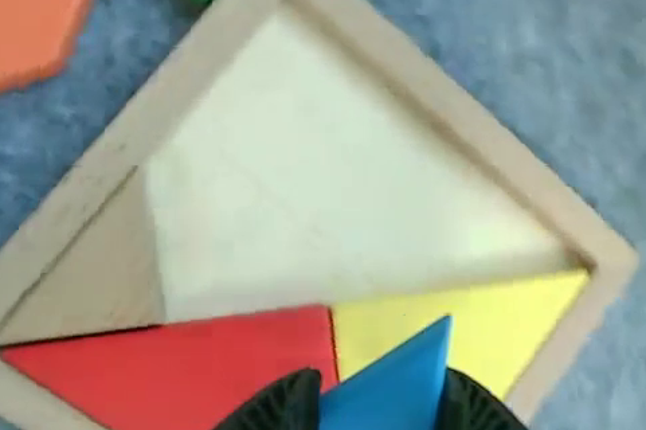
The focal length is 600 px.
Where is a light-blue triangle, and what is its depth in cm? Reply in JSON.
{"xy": [388, 427], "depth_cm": 10.8}
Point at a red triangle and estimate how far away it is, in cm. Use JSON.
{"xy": [184, 382], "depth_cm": 13.2}
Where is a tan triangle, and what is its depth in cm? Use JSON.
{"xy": [87, 280], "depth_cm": 12.6}
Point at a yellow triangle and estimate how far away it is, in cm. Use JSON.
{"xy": [506, 320], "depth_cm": 15.3}
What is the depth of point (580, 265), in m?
0.164
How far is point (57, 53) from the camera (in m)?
0.124
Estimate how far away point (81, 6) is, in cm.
12.6
